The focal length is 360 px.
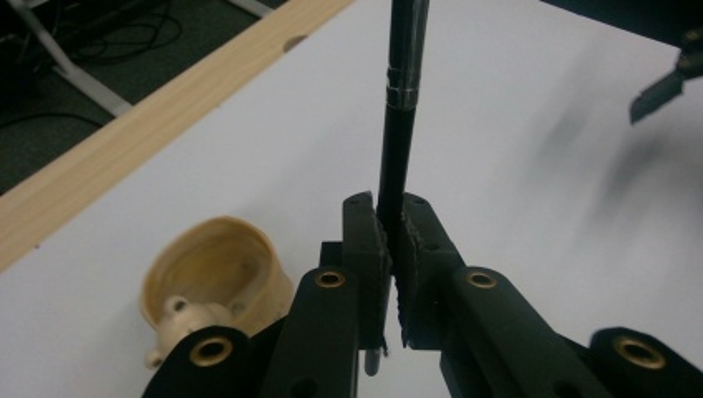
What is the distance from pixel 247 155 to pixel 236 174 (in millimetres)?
24

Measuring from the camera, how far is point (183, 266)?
228 millimetres

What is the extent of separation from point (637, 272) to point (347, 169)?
0.834 feet

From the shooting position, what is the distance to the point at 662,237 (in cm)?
30.3

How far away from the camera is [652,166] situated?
0.341 metres

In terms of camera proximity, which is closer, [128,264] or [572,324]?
[572,324]

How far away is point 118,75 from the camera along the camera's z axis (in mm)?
1399

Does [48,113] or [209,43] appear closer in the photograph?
[48,113]

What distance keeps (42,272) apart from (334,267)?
1.055ft

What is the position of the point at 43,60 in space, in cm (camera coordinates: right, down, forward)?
(-117.8, -53.2, 136.8)

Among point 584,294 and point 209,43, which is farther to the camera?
point 209,43

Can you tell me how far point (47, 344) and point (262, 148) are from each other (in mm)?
223

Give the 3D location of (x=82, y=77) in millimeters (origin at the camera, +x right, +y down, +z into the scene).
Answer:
(-1033, -469, 1366)

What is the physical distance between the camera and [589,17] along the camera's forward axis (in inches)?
18.25

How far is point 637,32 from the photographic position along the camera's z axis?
44.9 centimetres

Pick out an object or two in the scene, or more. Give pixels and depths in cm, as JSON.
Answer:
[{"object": "cup", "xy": [218, 277], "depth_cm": 24.7}]

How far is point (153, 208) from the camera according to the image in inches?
12.38

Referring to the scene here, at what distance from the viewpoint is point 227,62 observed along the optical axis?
17.55 inches
